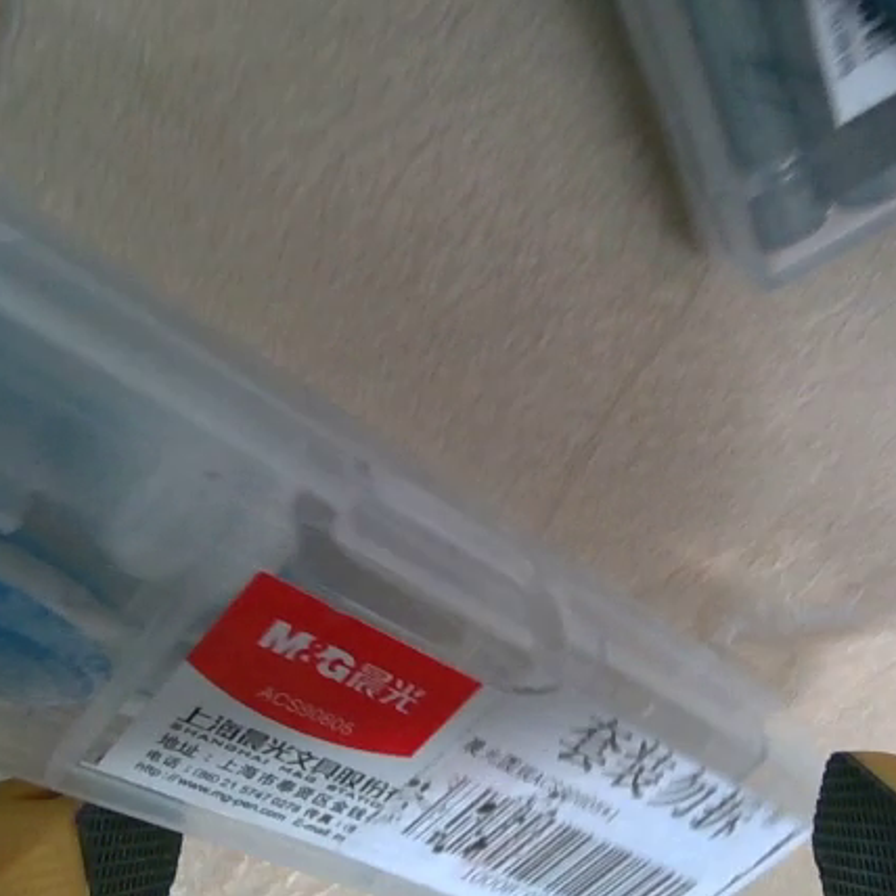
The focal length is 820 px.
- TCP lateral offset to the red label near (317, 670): 0.7 in left
